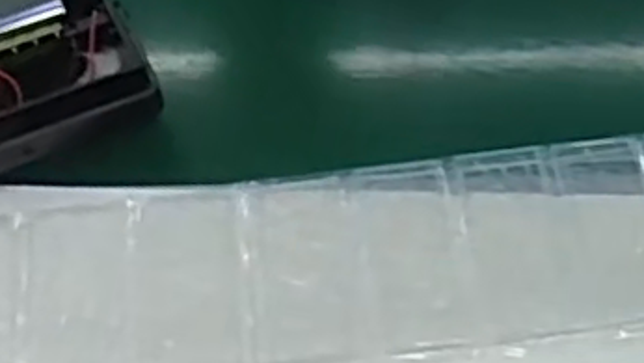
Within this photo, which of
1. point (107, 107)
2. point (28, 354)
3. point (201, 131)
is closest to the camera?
point (28, 354)

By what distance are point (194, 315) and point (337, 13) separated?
544mm

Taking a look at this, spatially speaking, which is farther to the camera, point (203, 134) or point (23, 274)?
point (203, 134)

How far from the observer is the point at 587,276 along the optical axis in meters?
0.452

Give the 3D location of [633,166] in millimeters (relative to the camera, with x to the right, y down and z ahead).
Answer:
(139, -7, 479)

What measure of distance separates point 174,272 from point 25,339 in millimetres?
63

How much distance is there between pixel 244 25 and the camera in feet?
3.032

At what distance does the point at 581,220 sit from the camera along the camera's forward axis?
46.7 cm

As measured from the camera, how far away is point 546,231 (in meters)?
0.464

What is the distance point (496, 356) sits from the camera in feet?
1.434

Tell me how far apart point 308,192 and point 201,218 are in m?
0.047

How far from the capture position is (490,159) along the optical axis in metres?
0.483

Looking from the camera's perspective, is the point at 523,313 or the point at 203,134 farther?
the point at 203,134

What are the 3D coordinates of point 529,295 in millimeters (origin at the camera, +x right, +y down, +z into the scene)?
(86, 47, 449)

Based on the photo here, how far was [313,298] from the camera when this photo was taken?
17.71 inches

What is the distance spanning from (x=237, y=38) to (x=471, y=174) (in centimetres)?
47.7

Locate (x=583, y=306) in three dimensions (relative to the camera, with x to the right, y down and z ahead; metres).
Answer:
(0.108, 0.052, 0.446)

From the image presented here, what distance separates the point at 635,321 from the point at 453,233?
0.275 ft

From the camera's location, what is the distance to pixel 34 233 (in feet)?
1.540

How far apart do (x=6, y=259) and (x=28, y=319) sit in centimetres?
3.0

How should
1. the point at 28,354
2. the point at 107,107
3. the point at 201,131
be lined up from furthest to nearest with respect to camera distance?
the point at 201,131, the point at 107,107, the point at 28,354

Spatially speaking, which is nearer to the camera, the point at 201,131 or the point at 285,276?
the point at 285,276

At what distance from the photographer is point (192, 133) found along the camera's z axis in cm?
94.6
